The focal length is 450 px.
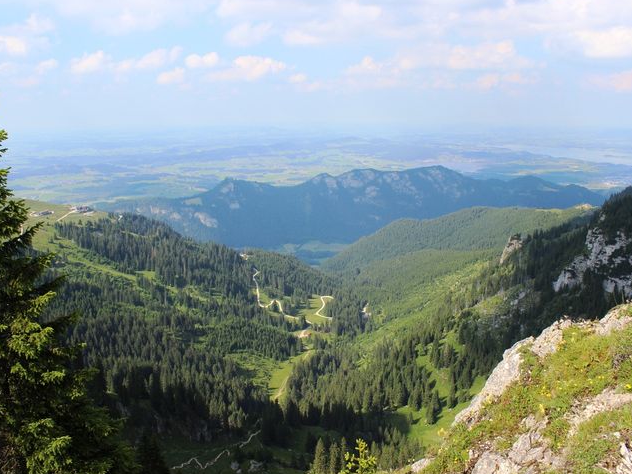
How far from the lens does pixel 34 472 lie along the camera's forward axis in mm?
18931

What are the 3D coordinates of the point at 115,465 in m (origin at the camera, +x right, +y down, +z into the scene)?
(-9.88, 11.23, 21.92)

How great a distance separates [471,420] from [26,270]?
93.1ft

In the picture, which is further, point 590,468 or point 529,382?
point 529,382

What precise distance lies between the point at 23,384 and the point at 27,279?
15.6 feet

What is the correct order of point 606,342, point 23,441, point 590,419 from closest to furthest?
point 23,441 < point 590,419 < point 606,342

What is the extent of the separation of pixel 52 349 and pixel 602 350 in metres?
30.8

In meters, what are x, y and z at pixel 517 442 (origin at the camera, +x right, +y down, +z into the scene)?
(11.47, 11.74, 26.43)

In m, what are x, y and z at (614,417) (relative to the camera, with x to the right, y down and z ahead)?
(14.74, 8.93, 23.10)

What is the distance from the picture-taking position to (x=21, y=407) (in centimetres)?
1972

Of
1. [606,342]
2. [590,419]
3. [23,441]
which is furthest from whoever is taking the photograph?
[606,342]

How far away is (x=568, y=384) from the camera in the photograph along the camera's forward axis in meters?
27.4

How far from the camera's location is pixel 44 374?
19.5 meters

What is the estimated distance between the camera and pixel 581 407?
83.9ft

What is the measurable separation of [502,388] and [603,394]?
7.57 metres

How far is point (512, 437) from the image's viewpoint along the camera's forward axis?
27.1 metres

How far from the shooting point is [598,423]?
23.2 metres

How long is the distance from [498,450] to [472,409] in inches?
245

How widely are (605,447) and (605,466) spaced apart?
93 cm

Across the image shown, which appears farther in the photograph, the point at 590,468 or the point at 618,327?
the point at 618,327

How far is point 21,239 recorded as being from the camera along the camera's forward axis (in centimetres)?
2084

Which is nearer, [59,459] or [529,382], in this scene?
[59,459]

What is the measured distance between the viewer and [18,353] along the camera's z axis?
19153mm
